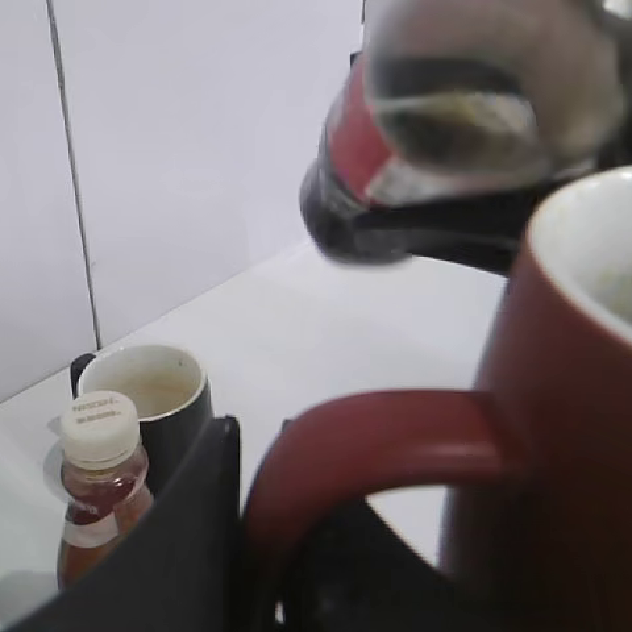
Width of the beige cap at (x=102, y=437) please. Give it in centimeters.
3.1 centimeters
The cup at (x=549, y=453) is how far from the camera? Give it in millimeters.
75 millimeters
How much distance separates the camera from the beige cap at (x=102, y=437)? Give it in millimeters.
268 millimeters
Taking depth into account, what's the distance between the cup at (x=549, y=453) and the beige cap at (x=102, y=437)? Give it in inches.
8.6 inches
